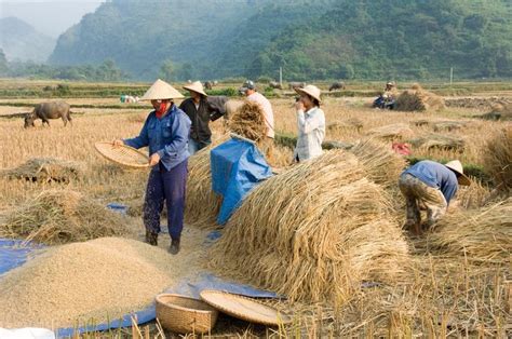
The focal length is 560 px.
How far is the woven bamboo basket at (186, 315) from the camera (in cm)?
331.4
